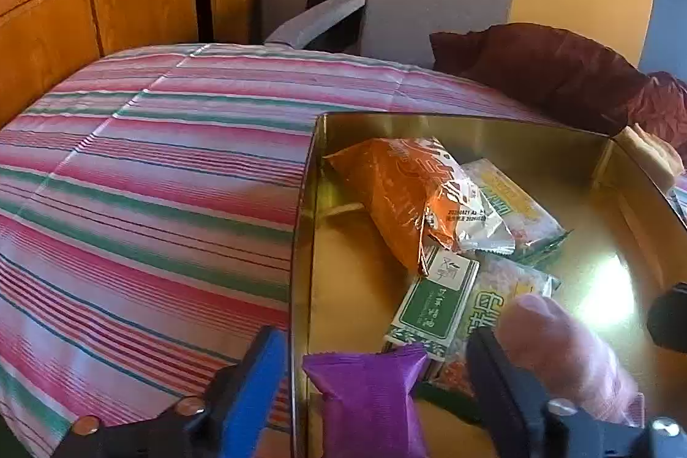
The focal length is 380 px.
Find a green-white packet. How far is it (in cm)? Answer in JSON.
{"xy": [435, 300], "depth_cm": 19.2}
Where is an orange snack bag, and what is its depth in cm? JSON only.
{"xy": [401, 190], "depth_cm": 21.9}
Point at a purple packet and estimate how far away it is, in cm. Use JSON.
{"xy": [368, 417], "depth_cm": 14.9}
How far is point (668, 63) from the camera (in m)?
0.71
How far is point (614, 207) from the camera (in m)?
0.30
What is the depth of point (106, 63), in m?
0.49
